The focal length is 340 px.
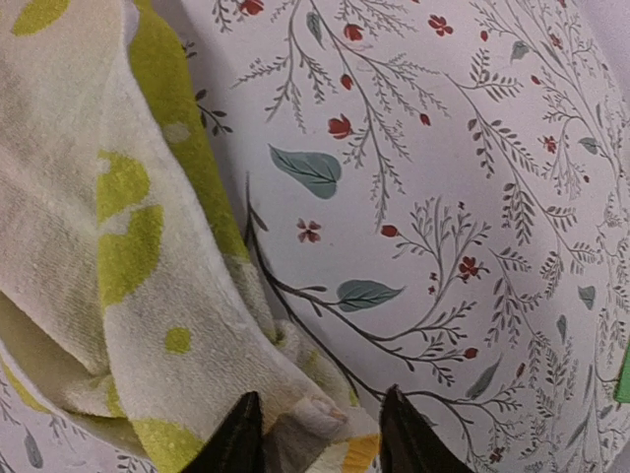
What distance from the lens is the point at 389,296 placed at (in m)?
0.151

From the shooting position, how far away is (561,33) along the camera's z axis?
0.656ft

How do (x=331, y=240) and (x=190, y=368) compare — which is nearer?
(x=190, y=368)

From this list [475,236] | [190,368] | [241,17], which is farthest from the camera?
[475,236]

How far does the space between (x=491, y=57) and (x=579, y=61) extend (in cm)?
12.9

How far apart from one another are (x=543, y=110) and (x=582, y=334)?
167mm

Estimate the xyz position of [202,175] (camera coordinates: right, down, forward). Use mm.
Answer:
(-43, -22, 121)

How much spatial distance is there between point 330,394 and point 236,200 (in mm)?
89

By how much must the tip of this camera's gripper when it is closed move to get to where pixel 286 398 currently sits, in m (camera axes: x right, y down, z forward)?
(-0.011, 0.003, 0.010)

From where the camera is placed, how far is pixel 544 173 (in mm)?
181

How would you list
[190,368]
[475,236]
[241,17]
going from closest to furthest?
[190,368]
[241,17]
[475,236]

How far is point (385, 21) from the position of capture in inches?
6.12

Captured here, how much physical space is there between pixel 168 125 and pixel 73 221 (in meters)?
0.059

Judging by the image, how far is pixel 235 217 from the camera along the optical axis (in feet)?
0.445

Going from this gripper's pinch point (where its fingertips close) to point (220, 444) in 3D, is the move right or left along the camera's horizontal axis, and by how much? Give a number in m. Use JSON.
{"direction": "left", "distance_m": 0.023}

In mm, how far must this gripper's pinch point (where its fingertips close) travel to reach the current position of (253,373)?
25

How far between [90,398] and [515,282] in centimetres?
21.8

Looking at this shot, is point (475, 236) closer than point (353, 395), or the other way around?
point (353, 395)

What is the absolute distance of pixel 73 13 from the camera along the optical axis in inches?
4.48

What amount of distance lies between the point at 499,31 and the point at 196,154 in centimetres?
21.1

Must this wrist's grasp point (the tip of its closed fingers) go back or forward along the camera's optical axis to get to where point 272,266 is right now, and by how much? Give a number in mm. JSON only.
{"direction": "forward", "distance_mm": 45}

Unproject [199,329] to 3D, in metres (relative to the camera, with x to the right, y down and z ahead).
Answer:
(-0.039, 0.032, 0.104)

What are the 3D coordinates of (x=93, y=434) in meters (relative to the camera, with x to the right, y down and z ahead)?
(-0.086, 0.076, 0.093)

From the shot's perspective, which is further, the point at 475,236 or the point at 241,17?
the point at 475,236

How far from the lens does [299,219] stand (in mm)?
142

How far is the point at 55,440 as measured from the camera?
10.9cm

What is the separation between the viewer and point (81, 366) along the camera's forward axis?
4.29 inches
